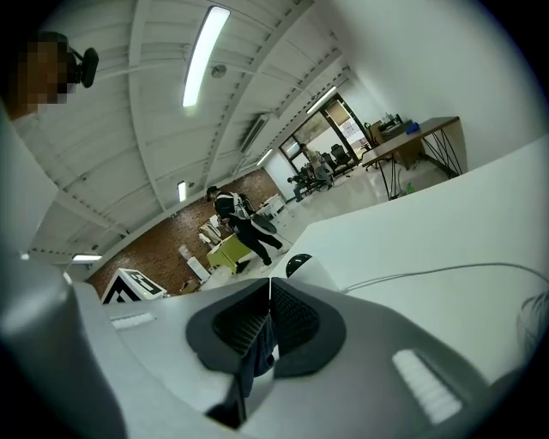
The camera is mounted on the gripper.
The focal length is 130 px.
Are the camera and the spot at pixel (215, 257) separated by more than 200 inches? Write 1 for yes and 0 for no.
0
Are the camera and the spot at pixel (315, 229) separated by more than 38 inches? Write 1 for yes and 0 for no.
0
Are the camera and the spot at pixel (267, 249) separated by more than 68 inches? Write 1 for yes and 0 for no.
1
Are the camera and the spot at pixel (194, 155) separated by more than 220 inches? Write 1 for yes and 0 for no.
0
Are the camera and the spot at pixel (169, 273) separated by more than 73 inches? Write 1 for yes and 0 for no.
1
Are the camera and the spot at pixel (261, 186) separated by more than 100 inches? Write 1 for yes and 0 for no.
1
